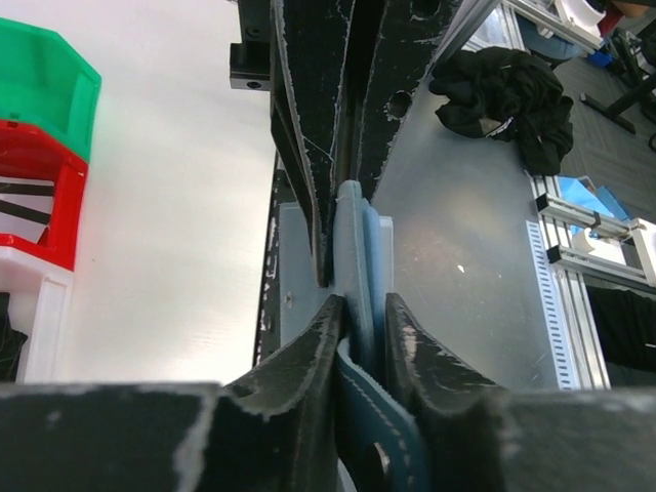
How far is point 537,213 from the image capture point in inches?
31.76

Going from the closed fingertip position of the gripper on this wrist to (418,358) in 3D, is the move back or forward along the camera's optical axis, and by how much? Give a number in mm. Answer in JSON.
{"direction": "back", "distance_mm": 58}

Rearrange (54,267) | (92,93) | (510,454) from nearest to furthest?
(510,454) → (54,267) → (92,93)

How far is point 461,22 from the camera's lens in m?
0.787

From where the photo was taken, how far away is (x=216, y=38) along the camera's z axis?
671 mm

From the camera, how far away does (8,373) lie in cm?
39.5

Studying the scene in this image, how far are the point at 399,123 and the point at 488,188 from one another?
0.689 meters

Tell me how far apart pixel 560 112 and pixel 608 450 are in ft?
3.175

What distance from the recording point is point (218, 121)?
0.606 metres

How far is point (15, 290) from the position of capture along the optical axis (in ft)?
1.372

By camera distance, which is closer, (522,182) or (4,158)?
(4,158)

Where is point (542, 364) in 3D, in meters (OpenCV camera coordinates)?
(0.330, 0.182, 0.649)

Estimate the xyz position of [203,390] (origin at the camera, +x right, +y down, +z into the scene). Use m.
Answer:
(-0.010, 0.012, 0.036)

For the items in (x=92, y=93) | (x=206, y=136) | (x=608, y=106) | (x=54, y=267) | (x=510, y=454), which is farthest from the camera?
(x=608, y=106)

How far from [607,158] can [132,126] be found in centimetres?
310.0

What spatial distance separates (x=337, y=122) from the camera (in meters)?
0.145

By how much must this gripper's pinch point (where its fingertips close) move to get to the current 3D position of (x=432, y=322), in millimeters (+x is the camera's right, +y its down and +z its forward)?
(132, 86, 452)

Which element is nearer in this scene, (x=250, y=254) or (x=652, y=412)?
(x=652, y=412)

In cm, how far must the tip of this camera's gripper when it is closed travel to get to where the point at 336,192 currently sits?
4.1

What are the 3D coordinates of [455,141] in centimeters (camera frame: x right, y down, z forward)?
(23.6, -19.2, 80.0)

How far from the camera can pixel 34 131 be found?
16.56 inches

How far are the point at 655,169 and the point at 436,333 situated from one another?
342.8 centimetres

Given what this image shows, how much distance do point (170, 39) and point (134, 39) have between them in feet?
0.154

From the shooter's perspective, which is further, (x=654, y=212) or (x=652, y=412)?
(x=654, y=212)

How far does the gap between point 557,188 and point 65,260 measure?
2.800 feet

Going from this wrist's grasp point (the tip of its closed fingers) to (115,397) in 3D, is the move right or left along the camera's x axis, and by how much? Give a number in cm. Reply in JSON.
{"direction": "left", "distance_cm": 2.9}

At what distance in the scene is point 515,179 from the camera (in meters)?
0.824
